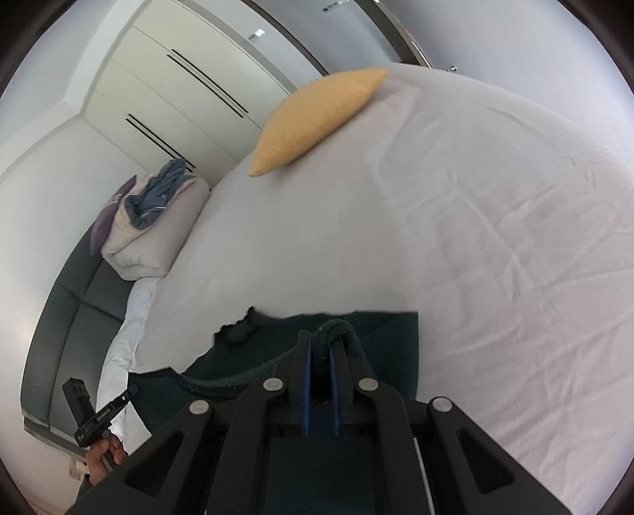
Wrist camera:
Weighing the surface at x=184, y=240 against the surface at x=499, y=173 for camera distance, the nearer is the surface at x=499, y=173.
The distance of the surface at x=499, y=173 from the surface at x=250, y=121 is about 83.2 inches.
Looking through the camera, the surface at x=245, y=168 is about 41.1 inches away.
